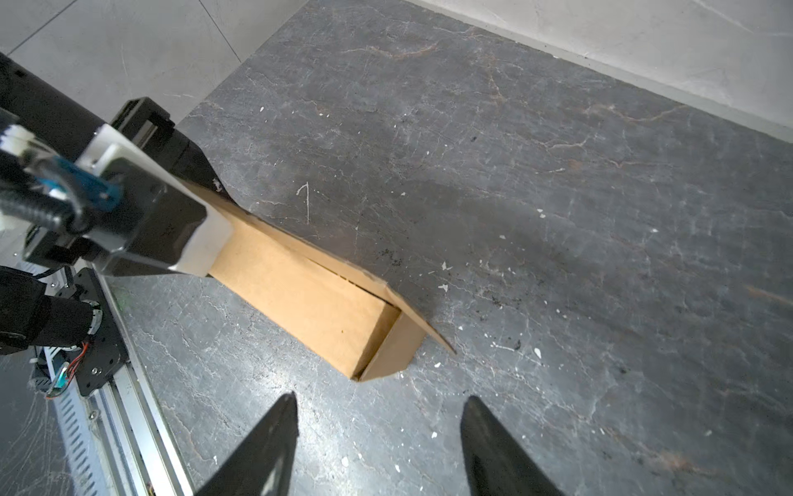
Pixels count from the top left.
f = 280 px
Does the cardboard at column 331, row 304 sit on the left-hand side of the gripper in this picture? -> yep
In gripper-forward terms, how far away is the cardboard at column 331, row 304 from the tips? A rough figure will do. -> roughly 0.07 m
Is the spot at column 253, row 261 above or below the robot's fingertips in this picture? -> above
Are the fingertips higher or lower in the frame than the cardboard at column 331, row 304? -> lower
